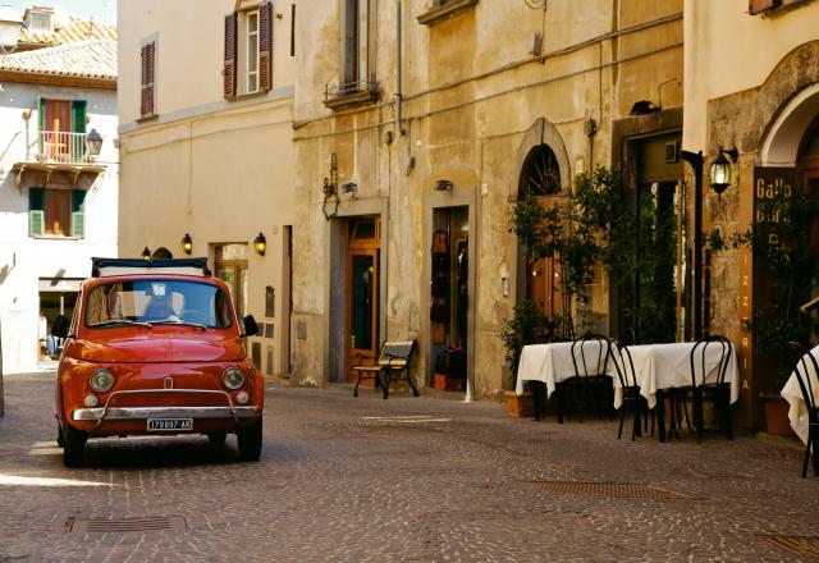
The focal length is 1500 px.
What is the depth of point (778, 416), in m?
13.633
